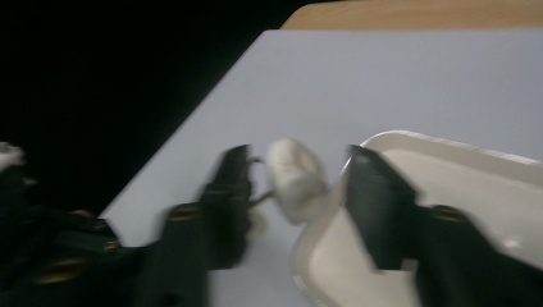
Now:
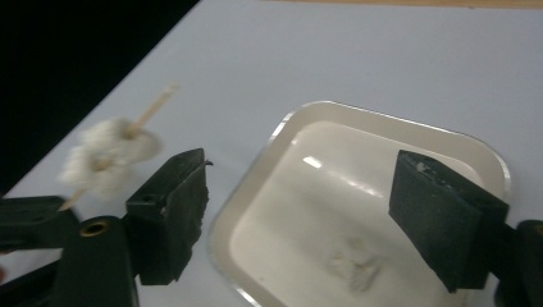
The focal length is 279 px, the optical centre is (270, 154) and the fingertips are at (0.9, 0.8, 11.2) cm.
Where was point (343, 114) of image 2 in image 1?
[418, 143]
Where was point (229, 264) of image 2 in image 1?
[312, 286]
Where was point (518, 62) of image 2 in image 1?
out of view
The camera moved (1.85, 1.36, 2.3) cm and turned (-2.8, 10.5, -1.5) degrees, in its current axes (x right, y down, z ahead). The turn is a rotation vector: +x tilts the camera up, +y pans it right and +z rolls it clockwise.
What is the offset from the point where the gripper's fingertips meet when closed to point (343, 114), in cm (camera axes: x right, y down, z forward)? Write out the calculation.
Match in image 1: (418, 143)
Lens distortion: small
Corrected for the turn = (418, 143) rotated by (2.8, -10.5, 1.5) degrees = (358, 134)
Parallax in y = 134 - 114 = 20 px
Pixels from centre = 134 - 154 = -20 px
Depth = (focal length × move down - pixels from centre × move ahead) / parallax = (279 × 1.36 - (-20) × 2.3) / 20 = (379.44 - (-46)) / 20 = 425.44 / 20 = 21.3 cm
Right of the camera = (x - centre x) × depth / focal length = (343 - 270) × 21.3 / 279 = 5.6 cm
Down from the camera = (y - centre y) × depth / focal length = (114 - 154) × 21.3 / 279 = -3.1 cm
From the fingertips = (right, down, depth) - fingertips = (5.6, -3.1, 21.3) - (0.9, 0.8, 11.2) = (4.7, -3.9, 10.1) cm
Between the fingers? no
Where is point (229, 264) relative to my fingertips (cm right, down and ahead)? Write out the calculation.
Match in image 1: (312, 286)
Lens distortion: small
Corrected for the turn = (312, 286) rotated by (2.8, -10.5, 1.5) degrees = (257, 269)
Parallax in x = 257 - 229 = 28 px
Pixels from centre = 257 - 270 = -13 px
Depth = (focal length × move right - pixels from centre × move ahead) / parallax = (279 × 1.85 - (-13) × 2.3) / 28 = (516.15 - (-29.9)) / 28 = 546.05 / 28 = 19.5 cm
Right of the camera = (x - centre x) × depth / focal length = (229 - 270) × 19.5 / 279 = -2.9 cm
Down from the camera = (y - centre y) × depth / focal length = (264 - 154) × 19.5 / 279 = 7.7 cm
From the fingertips = (right, down, depth) - fingertips = (-2.9, 7.7, 19.5) - (0.9, 0.8, 11.2) = (-3.8, 6.9, 8.3) cm
Between the fingers? no
